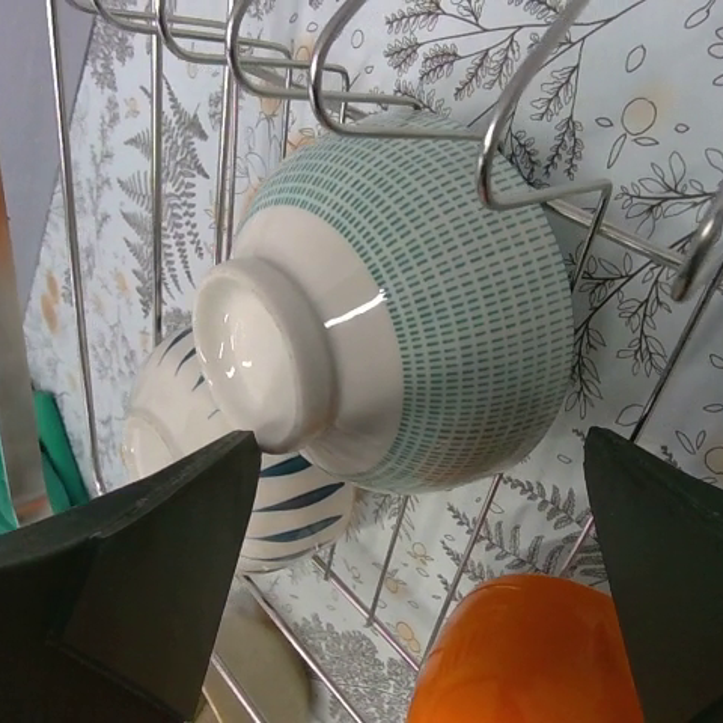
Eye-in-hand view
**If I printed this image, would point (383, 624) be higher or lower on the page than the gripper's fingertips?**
lower

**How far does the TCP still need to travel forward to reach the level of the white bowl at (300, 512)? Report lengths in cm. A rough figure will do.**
1 centimeter

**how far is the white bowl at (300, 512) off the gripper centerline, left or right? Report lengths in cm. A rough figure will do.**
4 centimeters left

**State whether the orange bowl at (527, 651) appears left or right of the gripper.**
right

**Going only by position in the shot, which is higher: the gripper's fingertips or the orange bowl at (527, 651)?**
the gripper's fingertips

